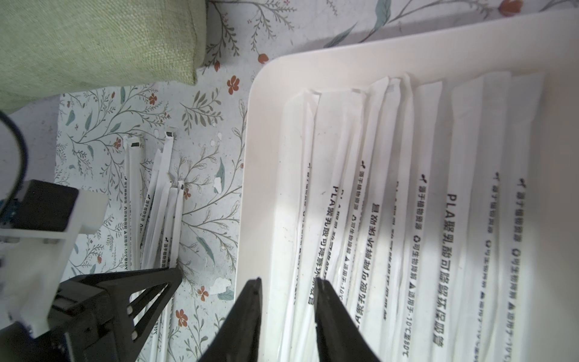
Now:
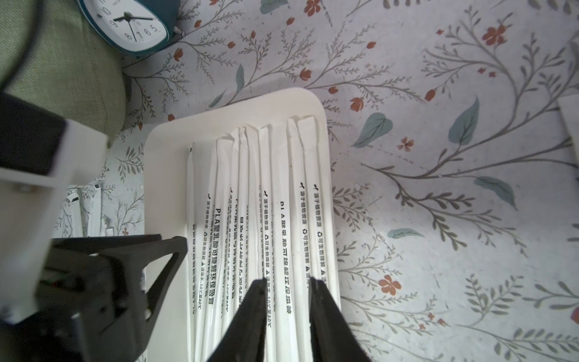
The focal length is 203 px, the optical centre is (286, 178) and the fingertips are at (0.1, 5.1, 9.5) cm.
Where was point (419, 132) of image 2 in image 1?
out of view
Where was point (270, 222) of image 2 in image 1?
[426, 219]
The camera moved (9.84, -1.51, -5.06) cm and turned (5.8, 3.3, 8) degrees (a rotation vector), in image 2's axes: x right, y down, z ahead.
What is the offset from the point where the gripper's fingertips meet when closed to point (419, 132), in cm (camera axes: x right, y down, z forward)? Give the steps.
In image 1: out of view, so can't triangulate
Estimated depth ≈ 15.5 cm
Right of the camera ≈ 10.2 cm
Down from the camera ≈ -3.3 cm
From the fingertips = (right, down, depth) − fingertips = (10.2, -3.3, 15.5) − (0.1, 5.1, 9.5) = (10.1, -8.4, 6.0) cm
Between the fingers? no
